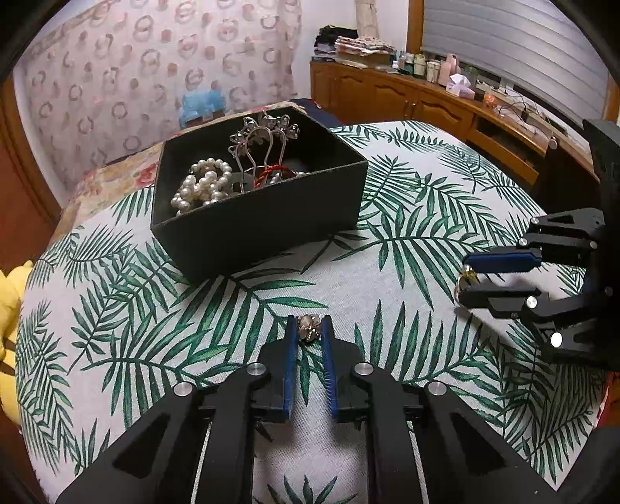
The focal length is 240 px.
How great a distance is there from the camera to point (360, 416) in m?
0.064

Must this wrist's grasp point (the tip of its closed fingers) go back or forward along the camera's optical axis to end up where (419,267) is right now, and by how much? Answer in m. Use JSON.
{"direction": "forward", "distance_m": 0.024}

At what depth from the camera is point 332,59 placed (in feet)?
4.528

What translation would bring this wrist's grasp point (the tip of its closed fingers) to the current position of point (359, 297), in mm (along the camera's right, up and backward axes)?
(30, 15, -12)

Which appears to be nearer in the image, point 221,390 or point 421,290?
point 221,390

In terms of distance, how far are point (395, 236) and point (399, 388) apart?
0.127 metres

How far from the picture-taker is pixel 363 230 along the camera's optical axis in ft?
0.571

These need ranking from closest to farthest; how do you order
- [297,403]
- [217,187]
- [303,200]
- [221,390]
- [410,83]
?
[221,390]
[297,403]
[303,200]
[217,187]
[410,83]

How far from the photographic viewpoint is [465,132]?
0.847m

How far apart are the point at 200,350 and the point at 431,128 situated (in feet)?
1.405

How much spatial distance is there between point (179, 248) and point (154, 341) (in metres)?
0.063

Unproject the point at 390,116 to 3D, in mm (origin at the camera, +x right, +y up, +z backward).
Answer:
(502, 918, -1216)

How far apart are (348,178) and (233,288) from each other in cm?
9.7

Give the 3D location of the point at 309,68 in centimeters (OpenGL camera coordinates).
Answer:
(-0.5, 172.8, -158.8)

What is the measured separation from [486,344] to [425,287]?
6.1cm

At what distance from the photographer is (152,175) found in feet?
2.583

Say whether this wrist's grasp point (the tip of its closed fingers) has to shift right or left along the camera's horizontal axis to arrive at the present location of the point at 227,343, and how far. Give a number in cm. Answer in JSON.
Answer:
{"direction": "left", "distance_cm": 4.6}

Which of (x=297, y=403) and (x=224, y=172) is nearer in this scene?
(x=297, y=403)

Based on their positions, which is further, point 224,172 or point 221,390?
point 224,172

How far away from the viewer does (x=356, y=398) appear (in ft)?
0.221

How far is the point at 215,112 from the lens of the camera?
1.420 meters

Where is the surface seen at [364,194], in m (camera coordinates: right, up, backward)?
(0.048, 0.060, -0.199)

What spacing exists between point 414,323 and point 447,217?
0.112 m

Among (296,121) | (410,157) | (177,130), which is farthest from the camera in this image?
(177,130)

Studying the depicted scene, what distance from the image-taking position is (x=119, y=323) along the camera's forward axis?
12.6 centimetres

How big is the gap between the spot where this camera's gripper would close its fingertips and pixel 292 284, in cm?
3.0

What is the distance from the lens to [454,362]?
11.5cm
